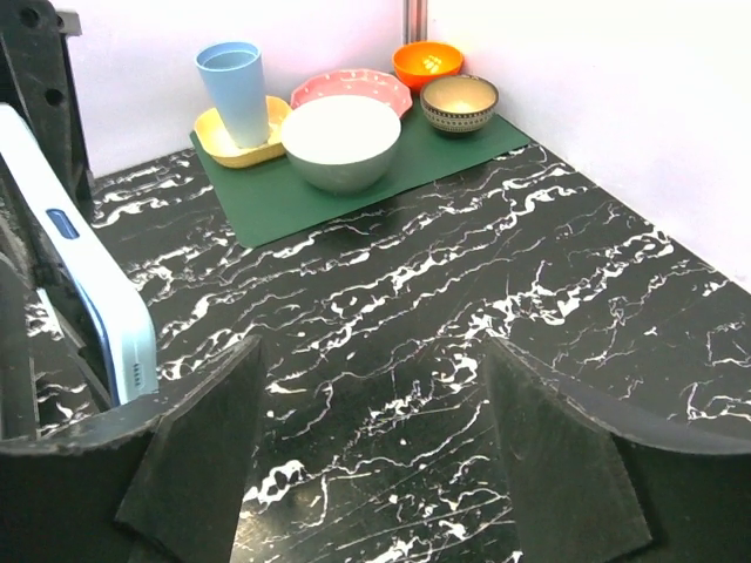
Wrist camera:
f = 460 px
(1) fingertips to the phone seen at [113, 304] under 4.7 cm? Answer yes or no.
Solution: no
